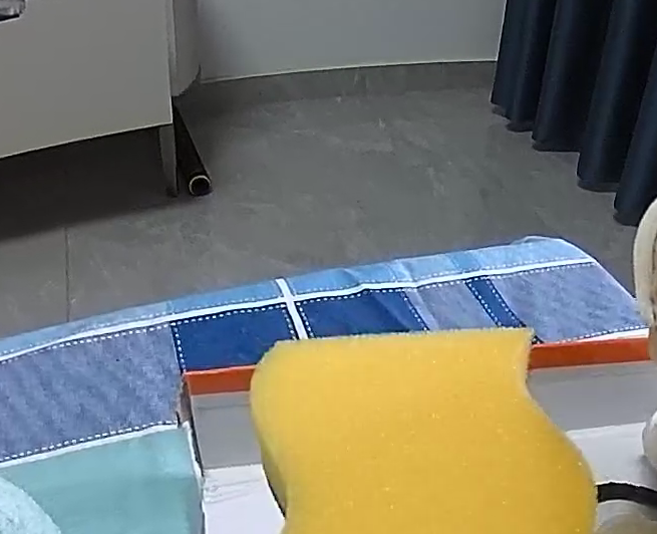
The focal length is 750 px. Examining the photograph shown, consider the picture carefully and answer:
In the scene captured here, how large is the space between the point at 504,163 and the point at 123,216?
2.266 feet

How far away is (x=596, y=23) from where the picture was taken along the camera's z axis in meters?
1.267

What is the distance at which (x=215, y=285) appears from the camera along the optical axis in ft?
3.460

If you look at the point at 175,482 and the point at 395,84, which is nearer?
the point at 175,482

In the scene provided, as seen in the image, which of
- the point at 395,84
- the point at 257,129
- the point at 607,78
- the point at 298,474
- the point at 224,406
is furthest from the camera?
the point at 395,84

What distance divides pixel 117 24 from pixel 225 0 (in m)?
0.519

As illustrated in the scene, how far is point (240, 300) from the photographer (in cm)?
37.0

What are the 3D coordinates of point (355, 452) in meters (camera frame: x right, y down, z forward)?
(0.005, 0.037, 0.148)

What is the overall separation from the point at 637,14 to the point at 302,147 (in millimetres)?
648

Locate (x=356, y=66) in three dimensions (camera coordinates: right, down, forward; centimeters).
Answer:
(5.3, -44.1, 161.2)

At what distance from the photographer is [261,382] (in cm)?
16.7

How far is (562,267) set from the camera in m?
0.402

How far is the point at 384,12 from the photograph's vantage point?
155.5cm

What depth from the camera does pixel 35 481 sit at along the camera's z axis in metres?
0.275

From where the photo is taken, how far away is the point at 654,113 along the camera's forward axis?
1.091 metres

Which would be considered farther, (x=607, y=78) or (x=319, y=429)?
(x=607, y=78)

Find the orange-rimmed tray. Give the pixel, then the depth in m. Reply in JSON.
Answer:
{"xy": [603, 356], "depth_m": 0.285}

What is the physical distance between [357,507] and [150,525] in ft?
0.481
